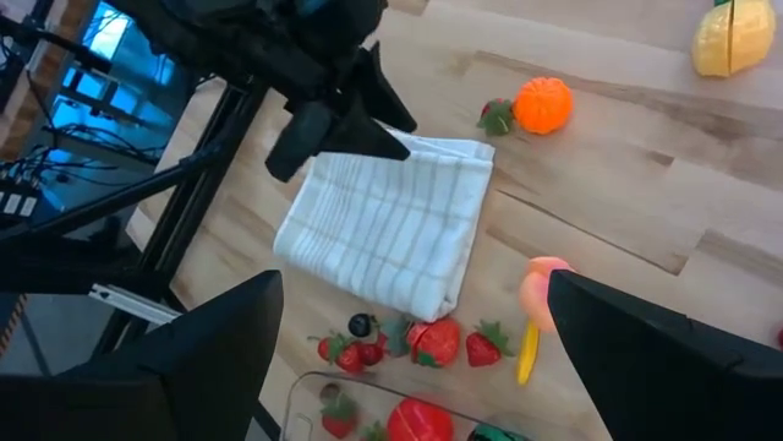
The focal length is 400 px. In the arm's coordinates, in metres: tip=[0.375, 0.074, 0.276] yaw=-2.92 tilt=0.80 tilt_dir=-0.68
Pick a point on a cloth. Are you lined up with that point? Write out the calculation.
Cloth: at (376, 232)
Going straight down, the gripper lands at: (578, 304)
Offset right in the picture ≈ -0.190 m
Offset up in the picture ≈ 0.079 m
Picture right, in the arm's axes = (cos(yaw), sin(yaw)) = (cos(-2.92), sin(-2.92)) = (-0.976, -0.220)
Picture up, in the arm's axes = (-sin(yaw), cos(yaw)) = (0.220, -0.976)
Move = offset right × picture right + offset up × picture up = -0.190 × (-0.976, -0.220) + 0.079 × (0.220, -0.976) = (0.203, -0.035) m
Goal = tip + move = (0.375, 0.074) + (0.203, -0.035) = (0.578, 0.039) m
Length of the move = √(0.203² + (-0.035)²) = 0.206 m
Lined up (within 0.02 m)? 0.206 ≥ 0.02, so no
